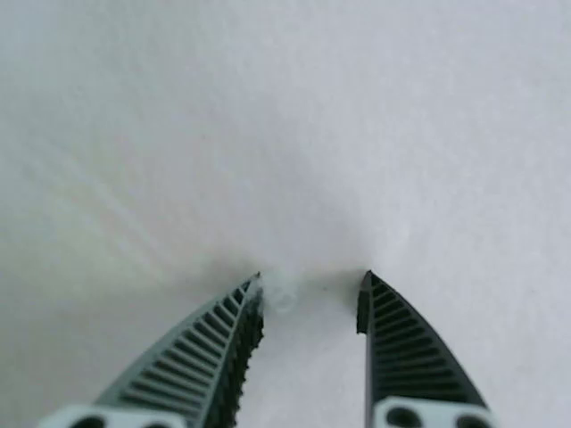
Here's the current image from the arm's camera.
Query: Find the distance between pixel [523, 347] and pixel [464, 102]. Give it in inches. Format: JSON
Result: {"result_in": 3.9}
Query: what is distance of pixel [321, 94] to the camera
Give it in inches. Format: JSON
Result: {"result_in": 5.9}
Query: What's the camera depth reading for pixel [103, 38] (inches)? Format: JSON
Result: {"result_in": 5.8}
Query: Guess how far pixel [456, 62] is from the lens. Give it in inches. Format: JSON
Result: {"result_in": 5.9}
Query: At what distance from the camera does pixel [161, 82] appear (inches)? Format: JSON
Result: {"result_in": 5.9}
Query: Tell me how far it is between pixel [456, 62] and pixel [321, 94]. Give it in inches. Format: JSON
Result: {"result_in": 2.0}
